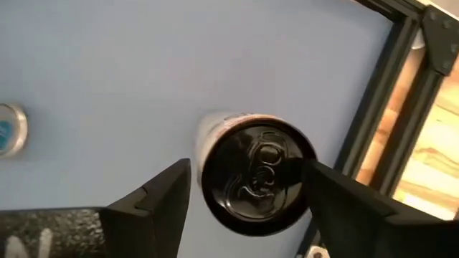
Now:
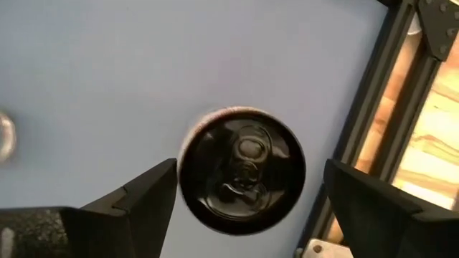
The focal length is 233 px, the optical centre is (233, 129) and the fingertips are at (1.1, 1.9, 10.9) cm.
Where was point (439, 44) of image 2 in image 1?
[443, 59]
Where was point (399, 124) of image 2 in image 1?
[401, 135]
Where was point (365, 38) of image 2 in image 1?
[369, 50]
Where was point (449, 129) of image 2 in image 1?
[452, 143]
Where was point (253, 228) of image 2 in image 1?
[267, 230]
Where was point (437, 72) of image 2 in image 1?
[440, 85]
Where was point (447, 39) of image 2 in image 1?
[451, 55]
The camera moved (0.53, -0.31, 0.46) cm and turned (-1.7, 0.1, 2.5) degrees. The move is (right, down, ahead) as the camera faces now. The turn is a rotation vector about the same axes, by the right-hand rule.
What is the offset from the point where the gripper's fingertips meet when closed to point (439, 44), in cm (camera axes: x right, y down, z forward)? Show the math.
Match in image 1: (443, 59)
Lens distortion: small
Corrected for the turn = (443, 59) rotated by (1.7, -0.1, -2.5) degrees = (441, 42)
Disparity in x = 441 - 439 = 2 px, too small to triangulate
Estimated depth ≈ 22.6 cm
Right of the camera ≈ 20.3 cm
Down from the camera ≈ -8.4 cm
Offset = (right, down, depth) - fingertips = (20.3, -8.4, 22.6) - (1.1, 1.9, 10.9) = (19.2, -10.3, 11.7) cm
Would the fingertips close on that exact spot? no
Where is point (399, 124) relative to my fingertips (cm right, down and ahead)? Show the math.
Match in image 1: (401, 135)
Lens distortion: small
Corrected for the turn = (401, 135) rotated by (1.7, -0.1, -2.5) degrees = (400, 121)
Disparity in y = 121 - 124 = -3 px, too small to triangulate
Estimated depth ≈ 23.1 cm
Right of the camera ≈ 16.7 cm
Down from the camera ≈ -0.6 cm
Offset = (right, down, depth) - fingertips = (16.7, -0.6, 23.1) - (1.1, 1.9, 10.9) = (15.6, -2.5, 12.2) cm
Would the fingertips close on that exact spot? no
